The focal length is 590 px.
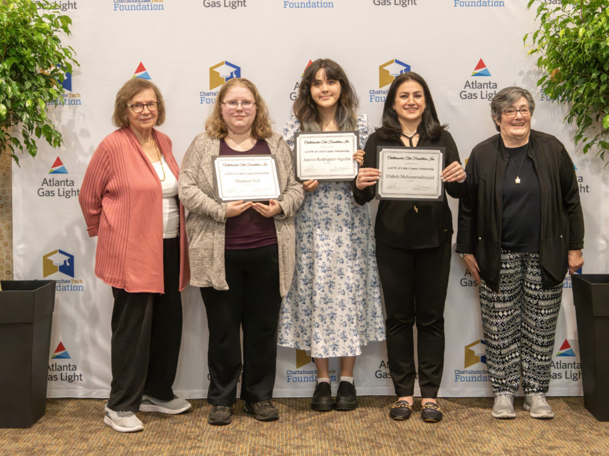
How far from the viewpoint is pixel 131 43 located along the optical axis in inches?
131

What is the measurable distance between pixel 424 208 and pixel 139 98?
1.49 metres

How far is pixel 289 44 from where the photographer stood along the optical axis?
332cm

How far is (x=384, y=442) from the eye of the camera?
2.79 m

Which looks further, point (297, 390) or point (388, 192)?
point (297, 390)

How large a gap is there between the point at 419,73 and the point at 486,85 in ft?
1.25

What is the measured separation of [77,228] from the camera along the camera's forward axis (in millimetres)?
3407

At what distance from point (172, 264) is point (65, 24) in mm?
1372

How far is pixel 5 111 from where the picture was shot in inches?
109

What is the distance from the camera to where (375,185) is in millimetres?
2959

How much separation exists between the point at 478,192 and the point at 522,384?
1.08 m

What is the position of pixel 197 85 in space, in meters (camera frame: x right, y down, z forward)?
(-0.60, -0.80, 3.34)

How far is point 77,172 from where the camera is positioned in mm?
3375

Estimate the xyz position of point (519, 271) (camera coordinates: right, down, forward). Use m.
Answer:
(1.10, 0.22, 3.01)

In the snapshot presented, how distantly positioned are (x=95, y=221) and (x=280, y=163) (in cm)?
99

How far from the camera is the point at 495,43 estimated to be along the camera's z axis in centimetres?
331

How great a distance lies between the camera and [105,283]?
10.4ft

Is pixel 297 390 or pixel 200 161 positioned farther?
pixel 297 390

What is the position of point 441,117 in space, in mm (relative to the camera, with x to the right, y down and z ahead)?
(775, -628, 3347)

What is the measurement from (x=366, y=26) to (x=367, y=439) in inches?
86.3
